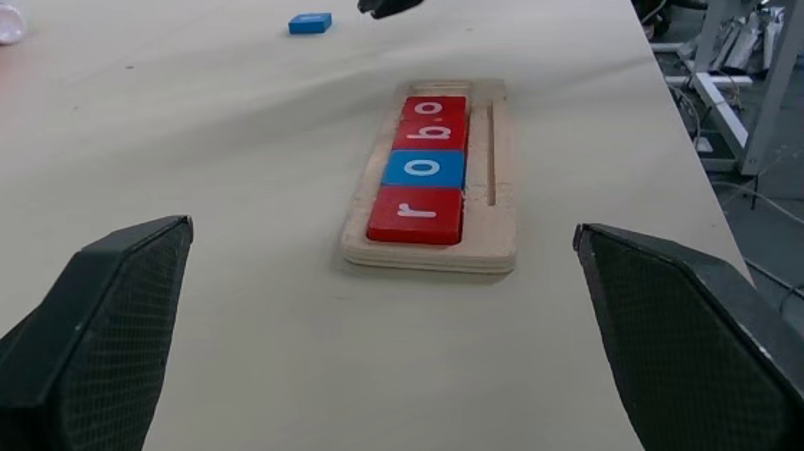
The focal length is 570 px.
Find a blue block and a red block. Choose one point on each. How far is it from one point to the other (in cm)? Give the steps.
Blue block: at (411, 167), depth ≈ 23.2 cm
Red block: at (408, 215), depth ≈ 20.2 cm
Offset in the image plane ≈ 1.9 cm
Depth offset = 23.2 - 20.2 = 3.0 cm
Total distance = sqrt(offset in the image plane^2 + depth offset^2) = sqrt(1.9^2 + 3.0^2) = 3.6 cm
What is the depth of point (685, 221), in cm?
20.2
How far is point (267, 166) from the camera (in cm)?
26.6
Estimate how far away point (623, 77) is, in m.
0.315
